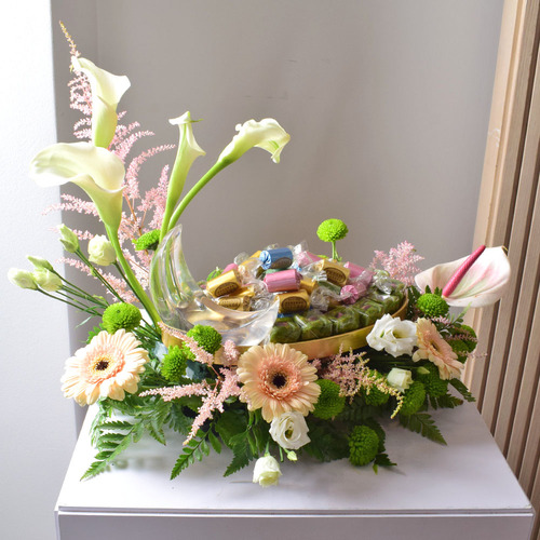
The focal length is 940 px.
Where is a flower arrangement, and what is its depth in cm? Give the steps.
Location: (216, 363)
Edge pixels: (30, 173), (454, 406)
Apparent size = √((454 − 30)² + (406 − 173)²) = 484 px
True size ≈ 54.5 cm
Distance = focal length × true size ÷ apparent size = 940 × 54.5 ÷ 484 = 105.8 cm
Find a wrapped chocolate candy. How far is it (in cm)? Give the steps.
Location: (283, 281)
Edge pixels: (265, 283), (300, 279)
Apparent size = √((300 − 265)² + (283 − 279)²) = 35 px
True size ≈ 4.2 cm
Distance = focal length × true size ÷ apparent size = 940 × 4.2 ÷ 35 = 112.8 cm
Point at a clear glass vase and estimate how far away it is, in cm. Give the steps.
Location: (196, 300)
Edge pixels: (151, 265), (261, 341)
Apparent size = √((261 − 151)² + (341 − 265)²) = 134 px
True size ≈ 15.2 cm
Distance = focal length × true size ÷ apparent size = 940 × 15.2 ÷ 134 = 106.6 cm
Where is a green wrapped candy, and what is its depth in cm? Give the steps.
Location: (313, 325)
Edge pixels: (296, 322), (331, 328)
Apparent size = √((331 − 296)² + (328 − 322)²) = 36 px
True size ≈ 4.0 cm
Distance = focal length × true size ÷ apparent size = 940 × 4.0 ÷ 36 = 104.4 cm
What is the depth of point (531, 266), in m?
1.467
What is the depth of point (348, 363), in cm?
107.6
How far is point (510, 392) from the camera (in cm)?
155.2
